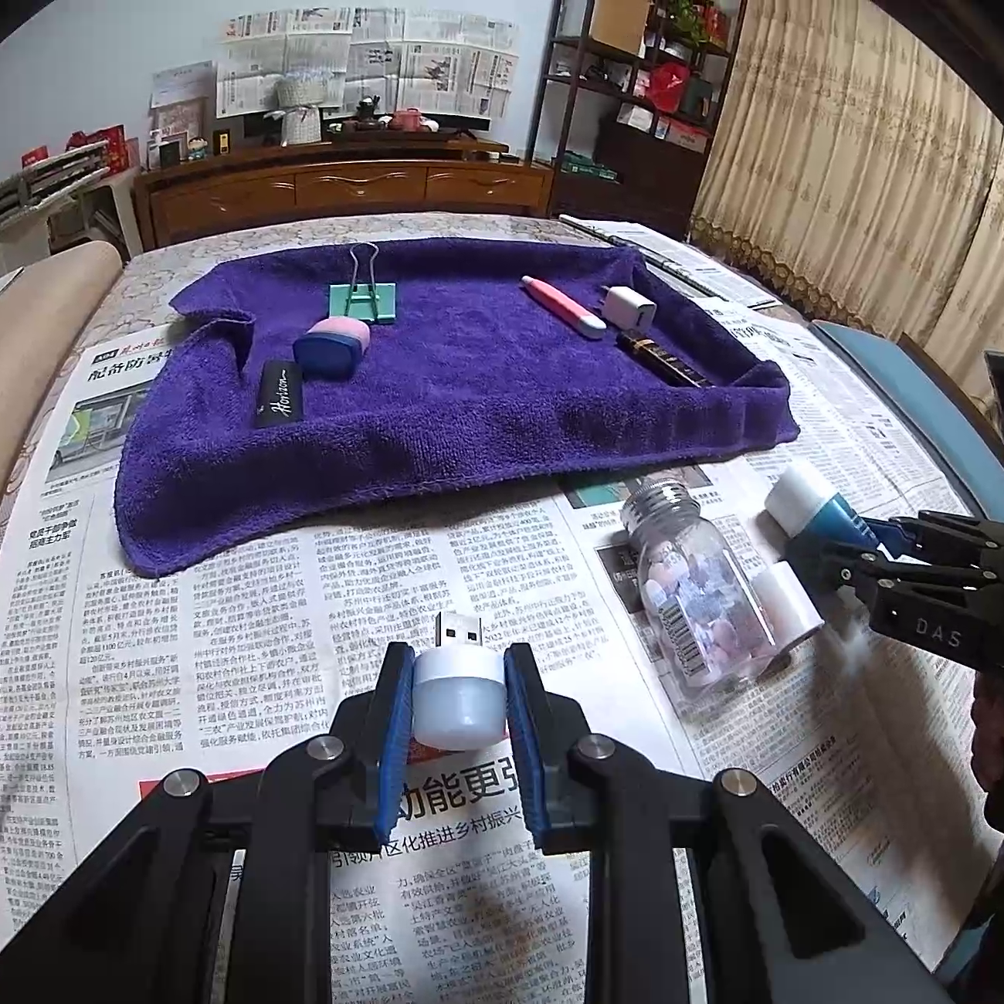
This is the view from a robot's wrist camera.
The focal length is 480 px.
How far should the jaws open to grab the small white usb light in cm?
2.1 cm

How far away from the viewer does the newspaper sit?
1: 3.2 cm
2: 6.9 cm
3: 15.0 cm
3

